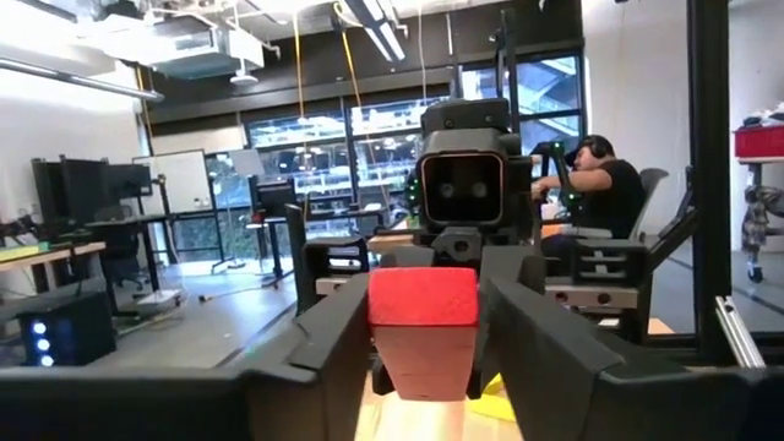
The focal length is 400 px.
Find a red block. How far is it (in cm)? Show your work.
Position in the image: (423, 299)
Opposite edges: (373, 333), (475, 333)
Apparent size = 475 - 373 = 102 px
Real size ≈ 2.4 cm
Distance from the camera = focal length * real size / apparent size = 400 * 2.4 / 102 = 9.4 cm
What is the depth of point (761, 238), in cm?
294.0
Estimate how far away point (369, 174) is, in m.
4.422
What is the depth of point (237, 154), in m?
4.605
